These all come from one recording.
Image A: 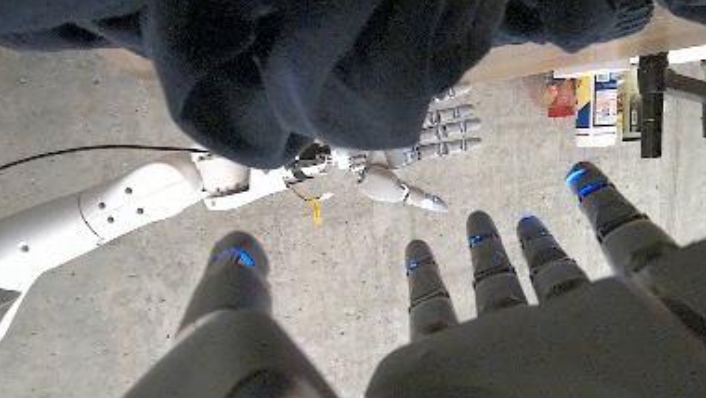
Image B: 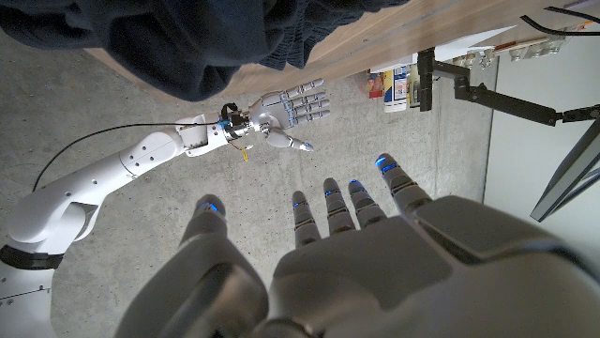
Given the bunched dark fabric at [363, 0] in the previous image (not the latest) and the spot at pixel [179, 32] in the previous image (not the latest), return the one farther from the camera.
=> the spot at pixel [179, 32] in the previous image (not the latest)
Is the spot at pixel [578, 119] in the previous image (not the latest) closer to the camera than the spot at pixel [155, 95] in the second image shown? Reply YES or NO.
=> NO
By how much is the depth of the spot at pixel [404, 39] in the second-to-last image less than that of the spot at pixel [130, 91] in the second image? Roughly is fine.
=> 0.67 metres
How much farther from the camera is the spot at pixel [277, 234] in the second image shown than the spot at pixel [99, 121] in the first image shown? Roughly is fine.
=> 0.24 metres
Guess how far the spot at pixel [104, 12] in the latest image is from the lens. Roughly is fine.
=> 0.10 metres
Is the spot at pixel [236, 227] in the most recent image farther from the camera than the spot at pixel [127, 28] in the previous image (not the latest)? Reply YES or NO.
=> YES
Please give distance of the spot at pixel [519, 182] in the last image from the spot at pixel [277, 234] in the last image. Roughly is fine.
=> 2.12 metres
